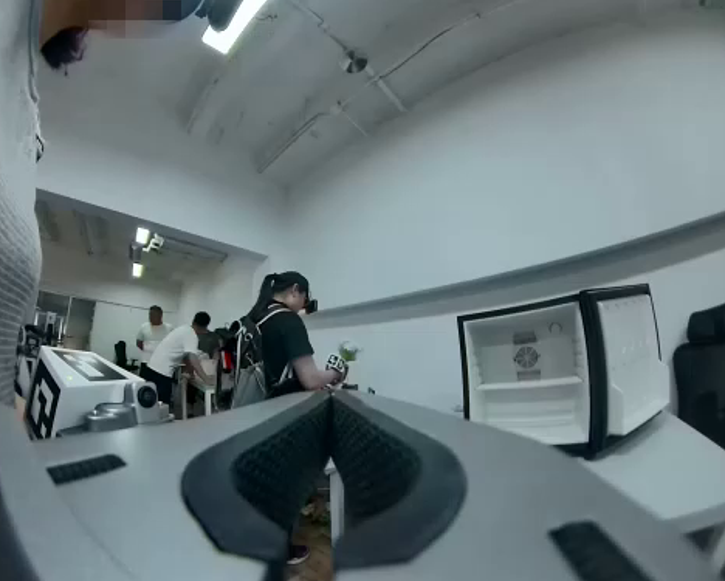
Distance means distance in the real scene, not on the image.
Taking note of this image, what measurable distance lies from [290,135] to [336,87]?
2.420ft

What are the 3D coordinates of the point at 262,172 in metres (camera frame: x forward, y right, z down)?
(2.581, -1.248, -1.510)

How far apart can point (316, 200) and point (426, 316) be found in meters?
1.707

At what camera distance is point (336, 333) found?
212.3cm

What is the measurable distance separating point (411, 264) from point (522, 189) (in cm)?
84.6

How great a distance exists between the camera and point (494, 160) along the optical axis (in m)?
1.305

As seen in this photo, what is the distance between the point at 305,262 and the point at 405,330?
1.251 meters

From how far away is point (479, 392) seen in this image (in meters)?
0.826

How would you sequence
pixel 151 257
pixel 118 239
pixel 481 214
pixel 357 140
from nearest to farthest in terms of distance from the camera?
pixel 481 214 < pixel 357 140 < pixel 118 239 < pixel 151 257

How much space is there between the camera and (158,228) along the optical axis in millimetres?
1667

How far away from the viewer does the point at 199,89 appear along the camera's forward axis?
4.853 ft

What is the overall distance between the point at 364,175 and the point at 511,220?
133.7cm

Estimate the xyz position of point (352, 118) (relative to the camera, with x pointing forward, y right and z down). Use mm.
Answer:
(1912, -55, -1644)

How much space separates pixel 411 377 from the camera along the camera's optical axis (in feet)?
5.324

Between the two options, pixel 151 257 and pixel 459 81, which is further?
pixel 151 257

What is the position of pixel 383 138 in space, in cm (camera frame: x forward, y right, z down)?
(194.1, 22.8, -141.0)

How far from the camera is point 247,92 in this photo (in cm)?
162.9

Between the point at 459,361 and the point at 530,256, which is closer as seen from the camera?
the point at 530,256

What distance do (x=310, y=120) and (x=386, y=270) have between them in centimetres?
163.2

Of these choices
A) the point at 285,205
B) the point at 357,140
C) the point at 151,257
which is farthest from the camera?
the point at 151,257

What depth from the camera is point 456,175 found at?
4.824 ft

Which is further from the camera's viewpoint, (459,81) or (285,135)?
(285,135)

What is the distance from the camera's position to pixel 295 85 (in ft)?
5.484
